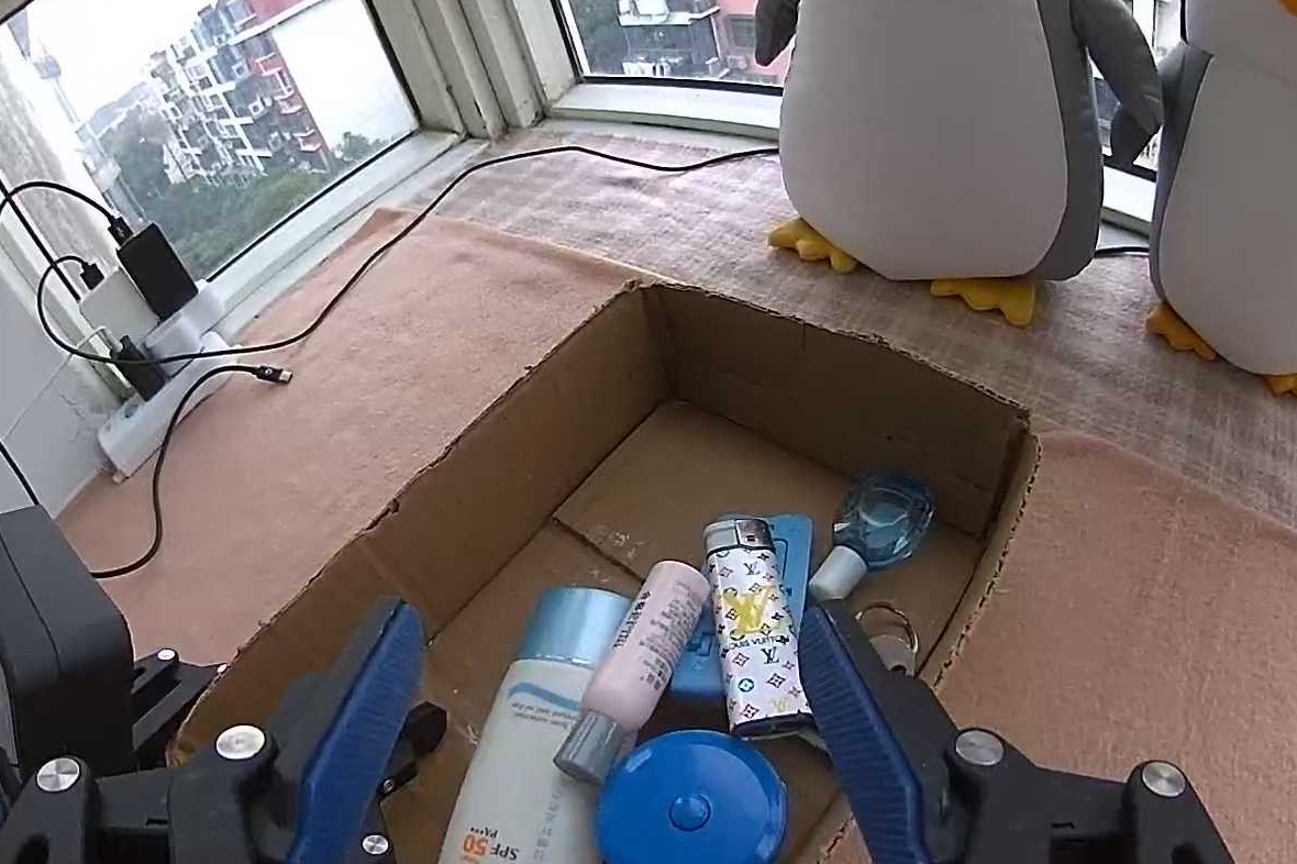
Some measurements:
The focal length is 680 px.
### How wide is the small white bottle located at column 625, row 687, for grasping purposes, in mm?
around 19mm

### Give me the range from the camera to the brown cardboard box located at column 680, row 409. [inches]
around 11.6in

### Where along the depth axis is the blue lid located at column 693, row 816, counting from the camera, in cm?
around 15.1cm

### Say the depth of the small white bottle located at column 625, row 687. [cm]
around 18.3cm

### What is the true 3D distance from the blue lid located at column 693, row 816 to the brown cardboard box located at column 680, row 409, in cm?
around 17.9cm

